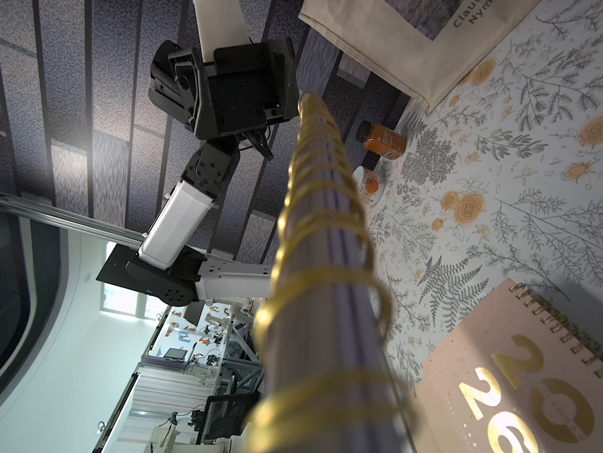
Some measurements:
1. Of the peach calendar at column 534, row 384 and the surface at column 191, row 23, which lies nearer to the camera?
peach calendar at column 534, row 384
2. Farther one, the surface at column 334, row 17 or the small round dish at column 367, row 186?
small round dish at column 367, row 186
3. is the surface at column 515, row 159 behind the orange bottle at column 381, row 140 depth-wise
Nope.
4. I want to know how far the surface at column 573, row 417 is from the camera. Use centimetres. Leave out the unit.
15.9
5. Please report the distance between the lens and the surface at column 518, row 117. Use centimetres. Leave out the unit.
31.5
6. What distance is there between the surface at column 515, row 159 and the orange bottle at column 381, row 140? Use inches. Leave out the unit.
10.6
